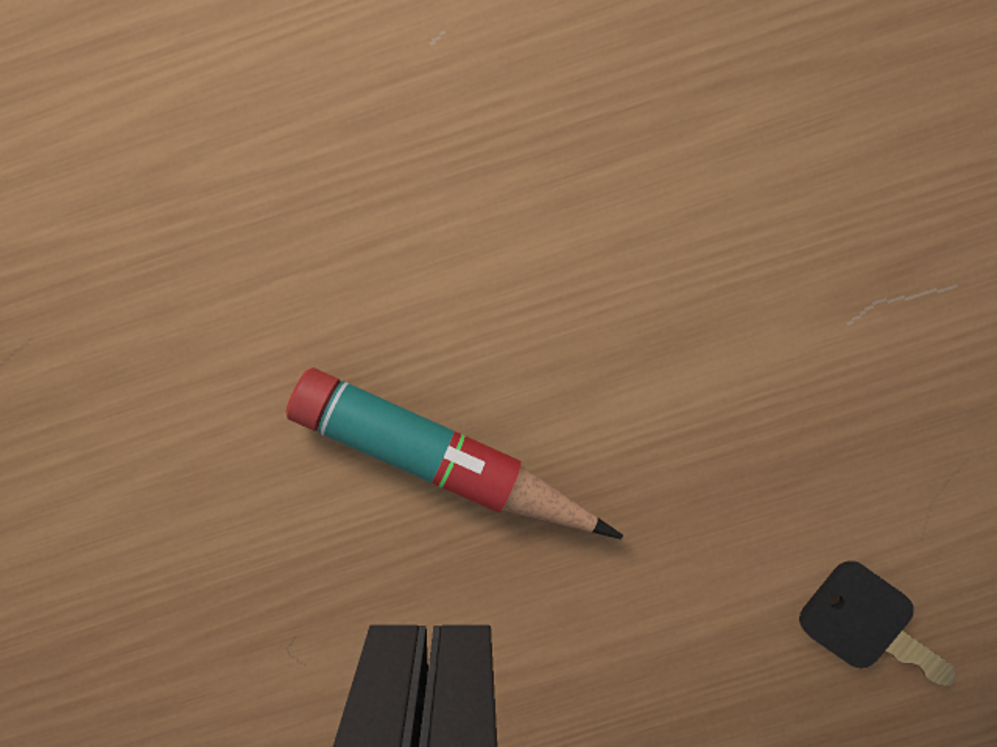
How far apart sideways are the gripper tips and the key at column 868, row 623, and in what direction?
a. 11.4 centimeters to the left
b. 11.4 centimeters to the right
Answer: b
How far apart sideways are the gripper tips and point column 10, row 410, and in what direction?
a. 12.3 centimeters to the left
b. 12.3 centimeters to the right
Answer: a
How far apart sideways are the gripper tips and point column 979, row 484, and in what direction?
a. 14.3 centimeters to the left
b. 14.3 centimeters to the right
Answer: b
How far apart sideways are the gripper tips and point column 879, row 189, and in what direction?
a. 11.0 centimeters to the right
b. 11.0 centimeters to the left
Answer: a
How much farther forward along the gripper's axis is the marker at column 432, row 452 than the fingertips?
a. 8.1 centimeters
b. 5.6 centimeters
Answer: a
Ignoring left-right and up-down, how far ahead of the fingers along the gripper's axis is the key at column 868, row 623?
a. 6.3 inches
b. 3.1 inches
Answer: b
